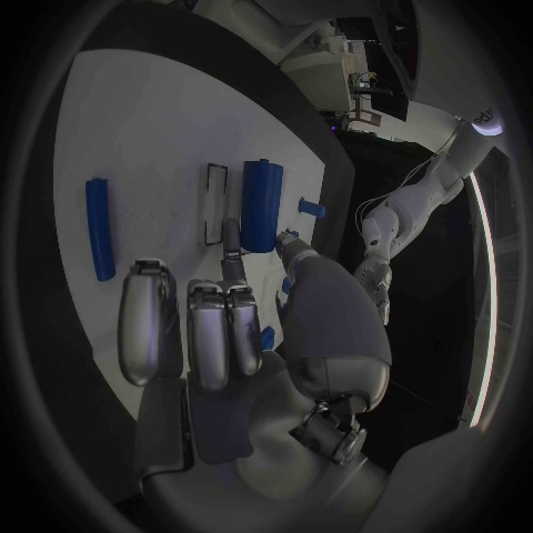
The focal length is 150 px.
### Tell me if the cylinder seen at (261, 183) is wider than 0.06 m.
no

